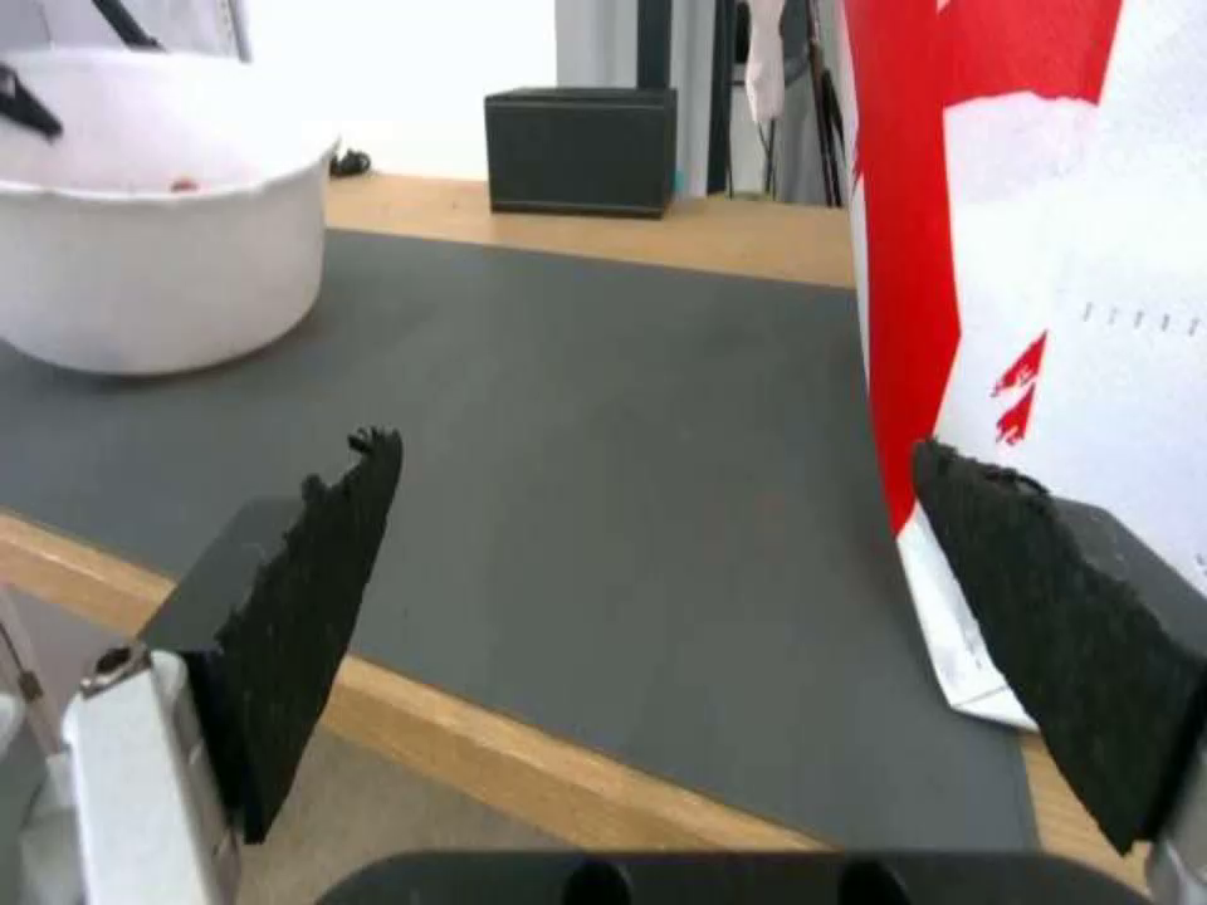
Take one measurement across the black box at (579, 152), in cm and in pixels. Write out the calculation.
Actual size ~ 20.9 cm
Opposite edges: (488, 152), (674, 152)
Size in the image = 674 - 488 = 186 px
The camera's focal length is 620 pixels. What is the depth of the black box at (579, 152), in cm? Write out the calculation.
Depth = focal length * actual size / size in the image = 620 * 20.9 / 186 = 69.7 cm
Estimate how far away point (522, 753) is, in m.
0.21
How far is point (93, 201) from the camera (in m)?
0.36
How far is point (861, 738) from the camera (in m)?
0.21
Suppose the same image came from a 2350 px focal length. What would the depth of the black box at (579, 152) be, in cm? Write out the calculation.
Depth = focal length * actual size / size in the image = 2350 * 20.9 / 186 = 264.1 cm
